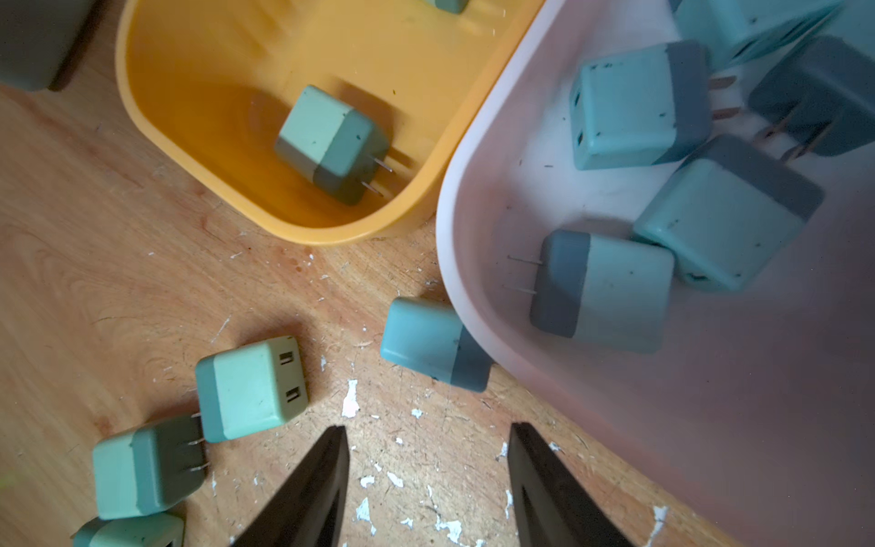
The yellow tray located at (217,63), left or right of the fingertips, and how much? Measure in cm. Round it. Spell it out.

Left twelve centimetres

left or right for the teal plug located at (250,379)

Left

What is the forward (approach-axis) distance from the jaw tips to the teal plug located at (250,379)? Measure in cm. Round it. Spell it out.

Five centimetres

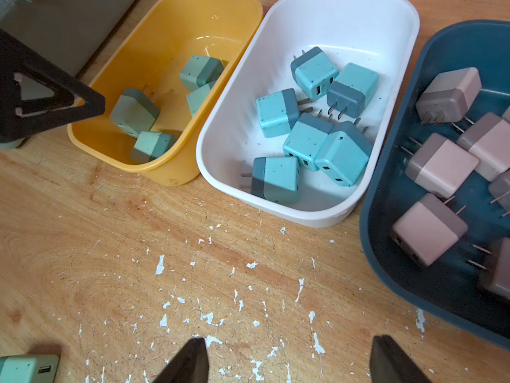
The yellow tray located at (200,20), left or right of the fingertips, and how much? Measure in cm. Round it. Spell it out.

Left thirteen centimetres

left or right for the white tray located at (363,25)

Right

What is the forward (approach-axis) distance from the jaw tips to the white tray located at (363,25)? Measure in cm. Round it. Spell it out.

Twenty-nine centimetres

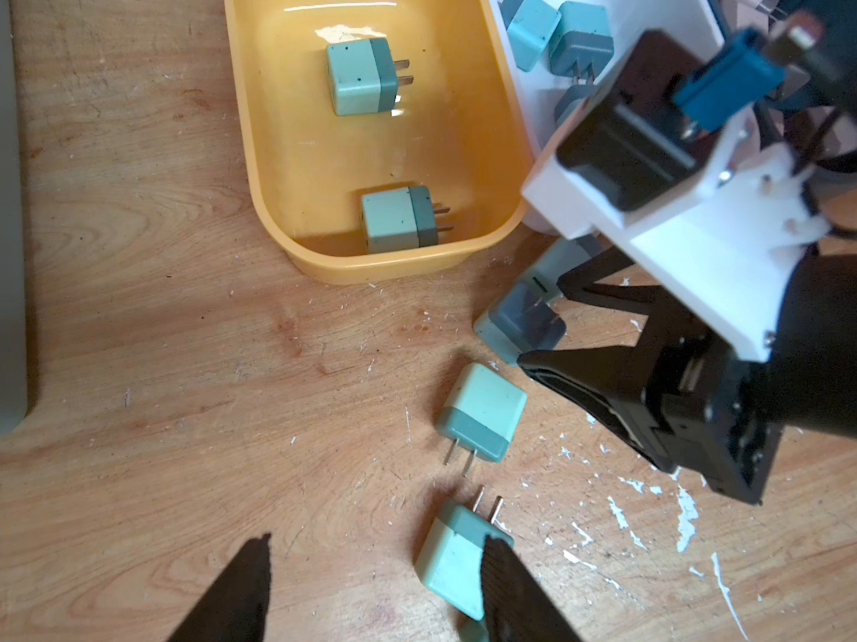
The yellow tray located at (447,143), left or right of the fingertips, and how much? Measure in cm. Round it. Spell it out.

Right six centimetres

What is the forward (approach-axis) distance from the jaw tips to the yellow tray located at (447,143)? Measure in cm. Round it. Spell it out.

Twenty-seven centimetres

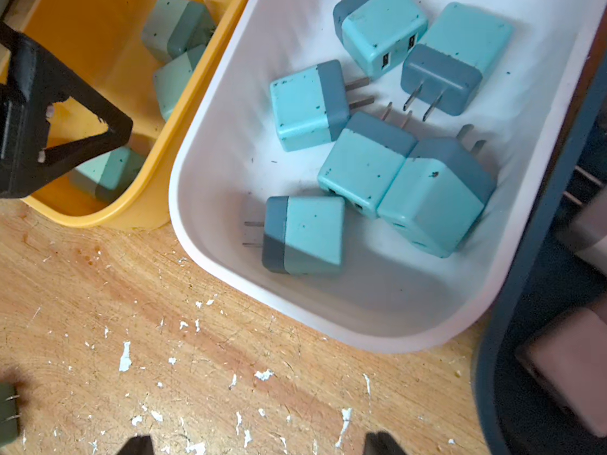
The white tray located at (405,298), left or right of the fingertips, and how much? Measure in cm. Round it. Spell it out.

Right eight centimetres

What is the forward (approach-axis) distance from the jaw tips to the white tray located at (405,298)? Measure in cm. Round it. Spell it out.

Eleven centimetres

